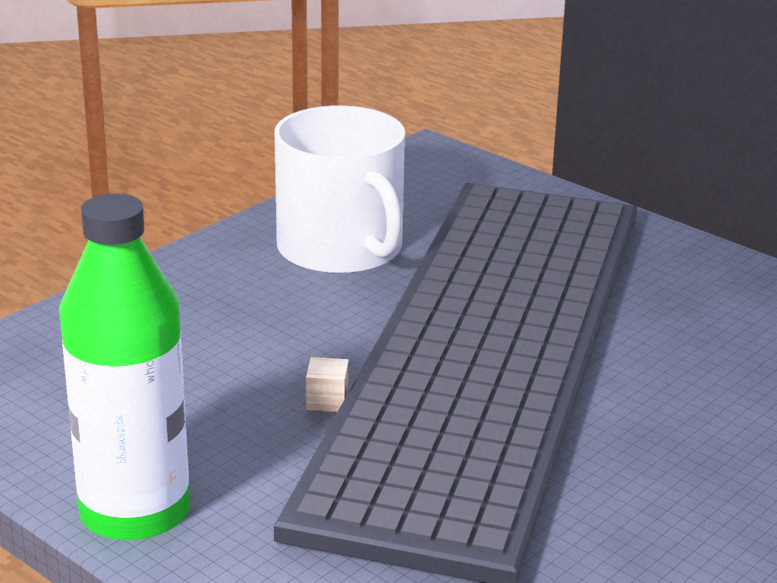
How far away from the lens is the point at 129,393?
2.635ft

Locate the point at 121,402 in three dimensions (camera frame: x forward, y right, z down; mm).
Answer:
(805, -134, 56)

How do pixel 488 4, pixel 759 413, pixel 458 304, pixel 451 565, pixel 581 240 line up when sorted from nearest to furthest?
pixel 451 565
pixel 759 413
pixel 458 304
pixel 581 240
pixel 488 4

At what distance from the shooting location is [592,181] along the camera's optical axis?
148.9 cm

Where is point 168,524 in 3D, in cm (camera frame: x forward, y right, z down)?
(85.3, -11.7, 12.4)

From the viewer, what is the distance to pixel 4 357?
100.4 cm

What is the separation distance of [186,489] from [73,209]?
6.617 feet

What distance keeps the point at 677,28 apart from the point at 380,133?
35.8 centimetres

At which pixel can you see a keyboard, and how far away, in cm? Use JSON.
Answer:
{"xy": [467, 390], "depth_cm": 94.8}

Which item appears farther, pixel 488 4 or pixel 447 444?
pixel 488 4

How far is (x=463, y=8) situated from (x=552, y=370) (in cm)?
278.4

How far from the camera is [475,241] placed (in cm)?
111.3

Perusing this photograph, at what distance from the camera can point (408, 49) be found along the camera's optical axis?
138.47 inches

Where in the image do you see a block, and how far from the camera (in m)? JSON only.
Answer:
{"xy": [326, 383], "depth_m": 0.948}

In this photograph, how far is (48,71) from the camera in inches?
132.67

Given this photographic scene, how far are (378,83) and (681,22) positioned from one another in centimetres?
201.4

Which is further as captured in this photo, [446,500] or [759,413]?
[759,413]

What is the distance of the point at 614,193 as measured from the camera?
147.8 centimetres

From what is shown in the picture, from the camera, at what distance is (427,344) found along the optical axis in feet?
3.259
